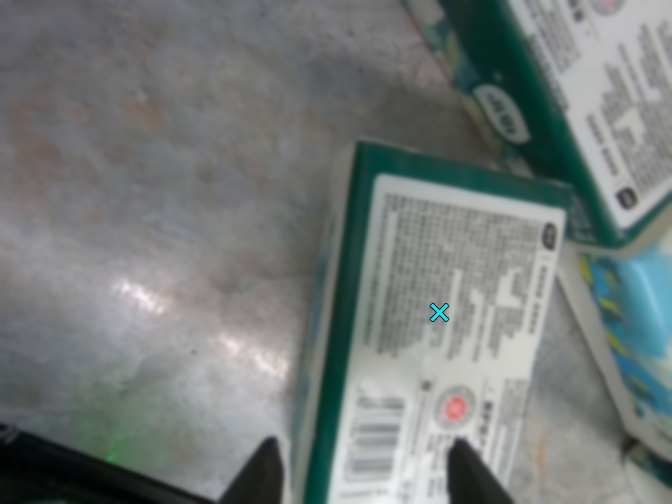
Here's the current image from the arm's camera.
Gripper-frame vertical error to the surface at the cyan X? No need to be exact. up by 11 millimeters
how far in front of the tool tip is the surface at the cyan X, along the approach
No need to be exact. 44 millimeters
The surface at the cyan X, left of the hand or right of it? right
